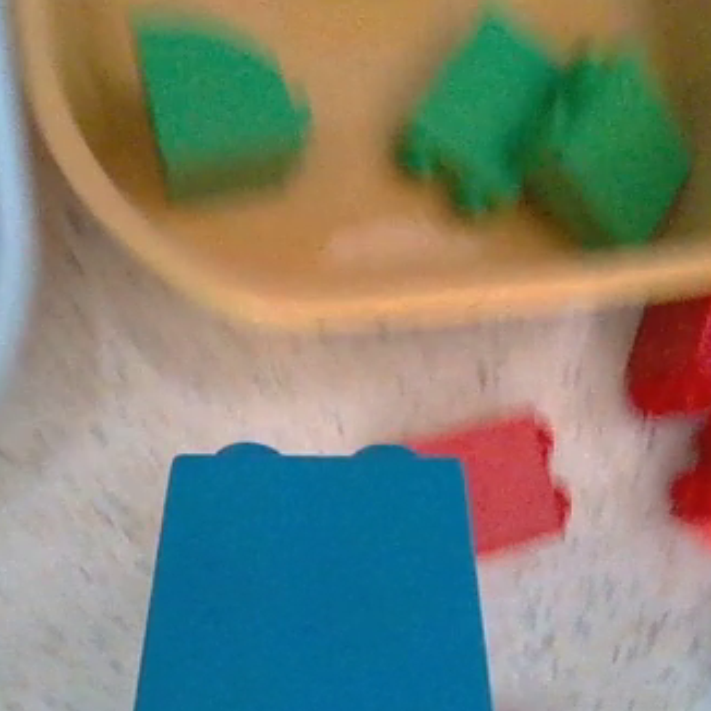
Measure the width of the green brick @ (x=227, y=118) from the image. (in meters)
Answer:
To fit around the green brick @ (x=227, y=118), the fingers should spread 0.029 m.
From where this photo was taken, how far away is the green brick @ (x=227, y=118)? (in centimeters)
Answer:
In this image, the depth of the green brick @ (x=227, y=118) is roughly 17.4 cm.
